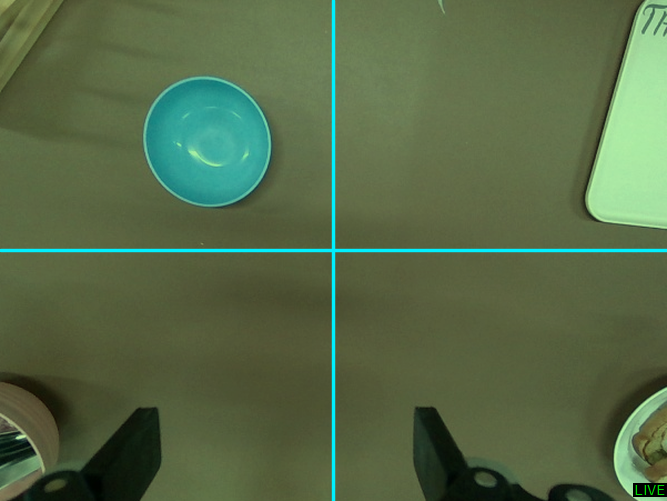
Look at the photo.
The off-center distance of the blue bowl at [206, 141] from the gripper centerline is 11 centimeters to the left.
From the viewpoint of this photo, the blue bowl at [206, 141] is 49 centimeters away.
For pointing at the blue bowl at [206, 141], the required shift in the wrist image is up.
